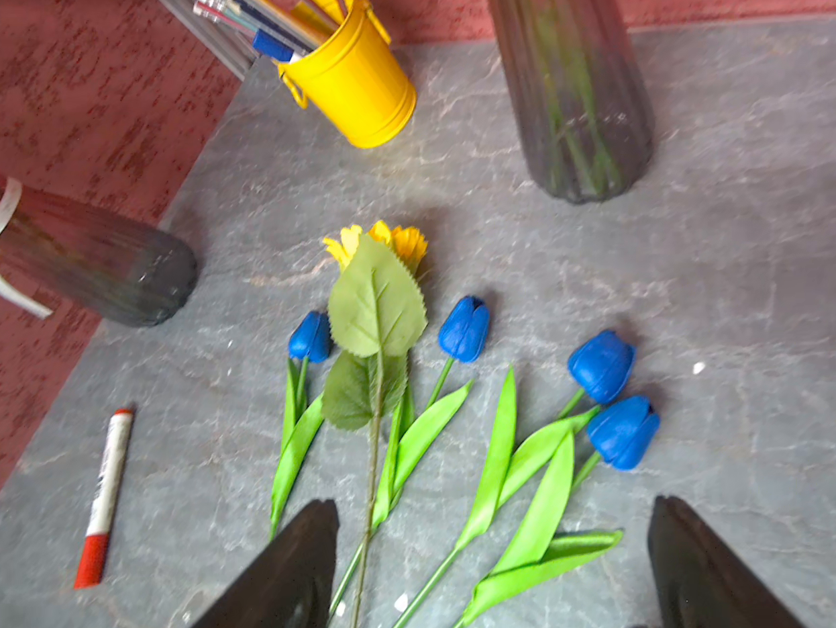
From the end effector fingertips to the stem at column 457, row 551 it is 22.7 cm.
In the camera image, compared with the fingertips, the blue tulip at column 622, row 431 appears higher.
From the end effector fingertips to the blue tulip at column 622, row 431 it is 18.6 cm.
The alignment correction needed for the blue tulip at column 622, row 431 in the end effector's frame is 7.7 cm to the right and 10.6 cm down.
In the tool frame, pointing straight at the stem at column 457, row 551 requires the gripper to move down.
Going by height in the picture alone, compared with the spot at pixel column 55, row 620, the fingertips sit higher.
